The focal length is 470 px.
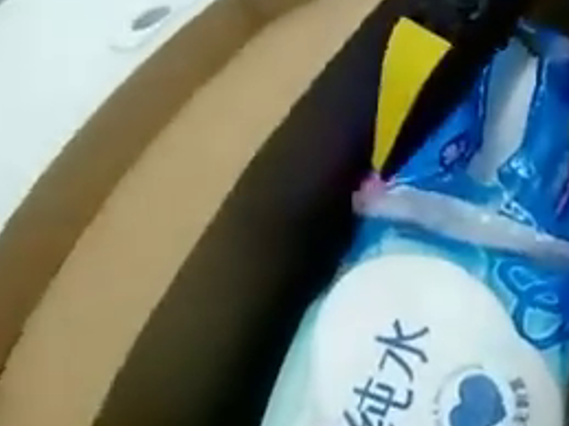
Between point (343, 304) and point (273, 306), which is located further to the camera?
point (273, 306)

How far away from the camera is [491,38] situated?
124mm

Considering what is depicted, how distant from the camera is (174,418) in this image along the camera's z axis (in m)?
0.121

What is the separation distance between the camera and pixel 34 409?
135mm

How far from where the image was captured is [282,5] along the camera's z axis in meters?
0.291

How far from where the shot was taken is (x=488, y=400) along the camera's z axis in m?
0.099

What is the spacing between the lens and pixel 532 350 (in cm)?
10.3

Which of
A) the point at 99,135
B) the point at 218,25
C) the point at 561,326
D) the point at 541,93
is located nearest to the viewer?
the point at 561,326

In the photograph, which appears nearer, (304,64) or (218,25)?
(304,64)

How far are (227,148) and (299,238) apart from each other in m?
0.039

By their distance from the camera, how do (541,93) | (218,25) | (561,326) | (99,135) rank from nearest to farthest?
(561,326) < (541,93) < (99,135) < (218,25)

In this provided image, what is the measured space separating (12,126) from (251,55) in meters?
0.270

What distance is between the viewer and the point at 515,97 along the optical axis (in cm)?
15.9

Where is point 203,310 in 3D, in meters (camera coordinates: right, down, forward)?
(-0.023, 0.026, 0.126)

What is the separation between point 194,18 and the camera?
0.286 m

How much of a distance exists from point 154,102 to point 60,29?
13.11 inches

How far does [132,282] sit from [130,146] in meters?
0.143

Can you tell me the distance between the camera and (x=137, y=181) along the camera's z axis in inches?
8.76

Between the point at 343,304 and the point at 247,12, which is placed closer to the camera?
the point at 343,304

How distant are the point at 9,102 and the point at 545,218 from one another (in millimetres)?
483

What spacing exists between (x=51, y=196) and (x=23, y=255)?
3.4 centimetres

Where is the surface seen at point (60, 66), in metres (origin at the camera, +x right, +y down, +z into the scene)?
(-0.231, -0.151, 0.417)

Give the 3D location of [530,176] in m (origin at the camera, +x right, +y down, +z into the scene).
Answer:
(0.078, -0.014, 0.136)
